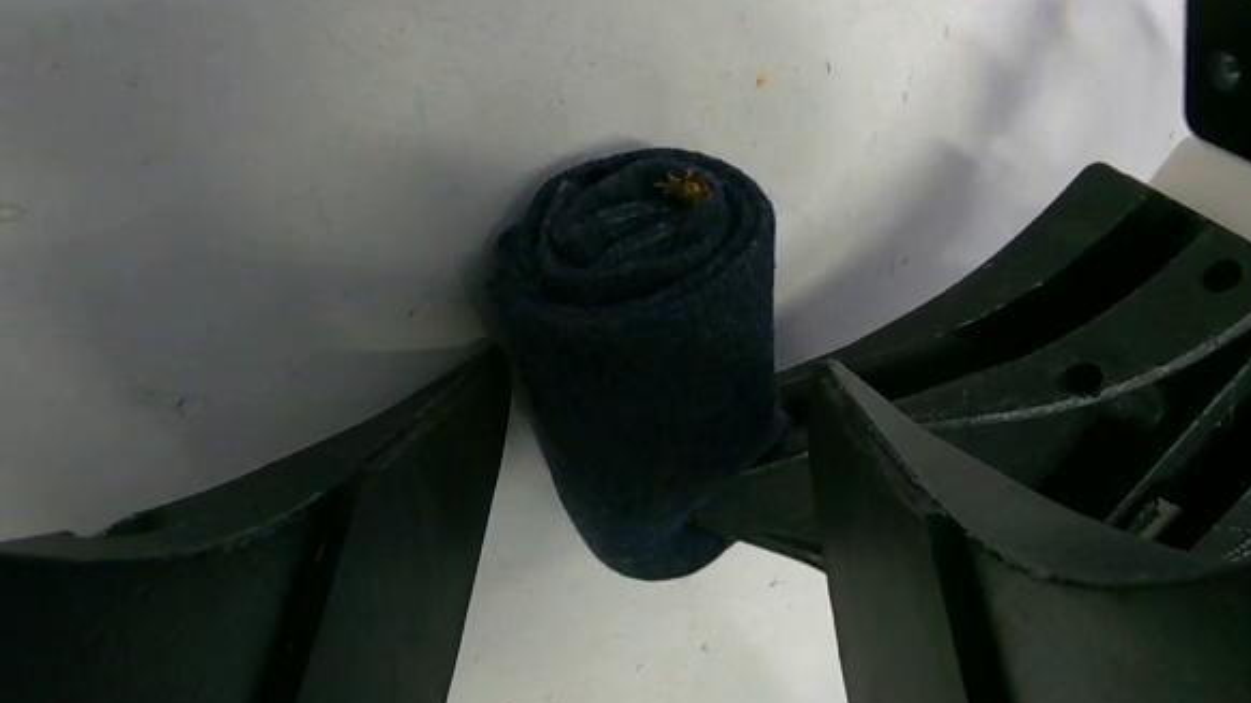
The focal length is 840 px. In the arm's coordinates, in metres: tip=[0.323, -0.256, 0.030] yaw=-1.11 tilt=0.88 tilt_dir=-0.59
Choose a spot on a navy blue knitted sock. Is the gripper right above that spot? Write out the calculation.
Navy blue knitted sock: at (633, 280)
Where the gripper would land: (572, 327)
Error right in the picture ≈ -0.005 m (measured parallel to the ground, though from here the point appears right of the landing spot)
Error up in the picture ≈ 0.021 m
Picture right, in the arm's axes = (cos(yaw), sin(yaw)) = (cos(-1.11), sin(-1.11)) = (0.445, -0.896)
Picture up, in the arm's axes = (-sin(yaw), cos(yaw)) = (0.896, 0.445)
Move = error right × picture right + error up × picture up = -0.005 × (0.445, -0.896) + 0.021 × (0.896, 0.445) = (0.017, 0.014) m
Target = tip + move = (0.323, -0.256) + (0.017, 0.014) = (0.340, -0.242) m
Length of the move = √(0.017² + 0.014²) = 0.022 m
Lined up (within 0.02 m)? 0.022 ≥ 0.02, so no
